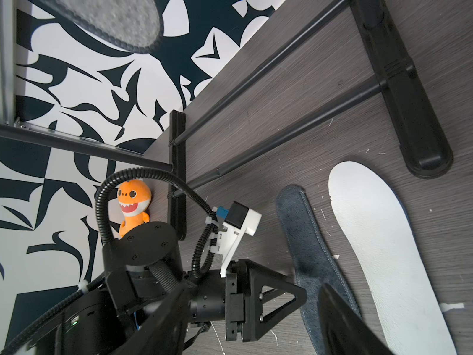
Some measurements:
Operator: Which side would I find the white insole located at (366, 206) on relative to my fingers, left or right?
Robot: Easy: right.
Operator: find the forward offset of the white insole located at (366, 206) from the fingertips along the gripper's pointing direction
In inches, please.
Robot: About 5.9 inches, forward only.
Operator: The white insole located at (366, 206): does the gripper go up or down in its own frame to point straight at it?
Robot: Go down.
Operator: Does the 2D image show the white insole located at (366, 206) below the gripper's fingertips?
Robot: No.
